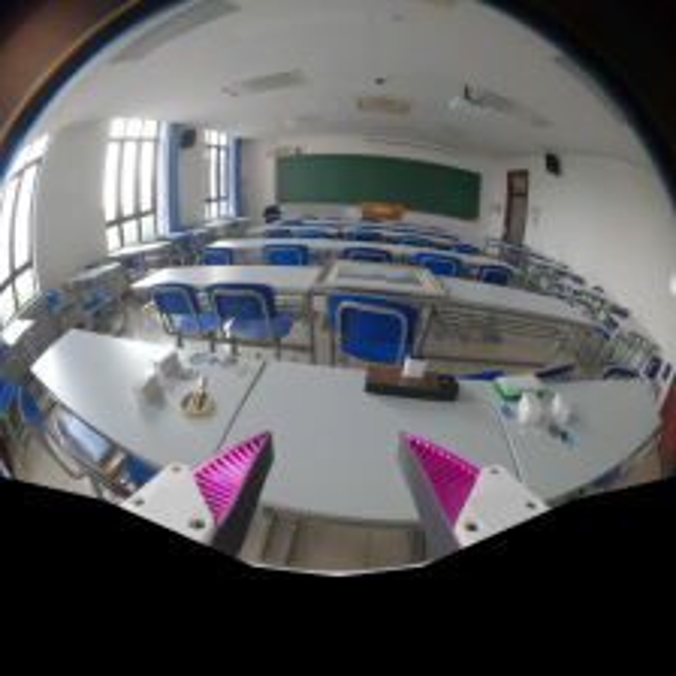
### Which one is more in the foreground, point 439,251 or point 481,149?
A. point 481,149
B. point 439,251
B.

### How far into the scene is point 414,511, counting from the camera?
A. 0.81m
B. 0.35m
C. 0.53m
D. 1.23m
B.

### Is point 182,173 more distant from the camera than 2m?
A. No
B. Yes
B.

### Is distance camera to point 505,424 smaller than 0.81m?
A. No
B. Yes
B.

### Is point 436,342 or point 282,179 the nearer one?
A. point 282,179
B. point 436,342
B.

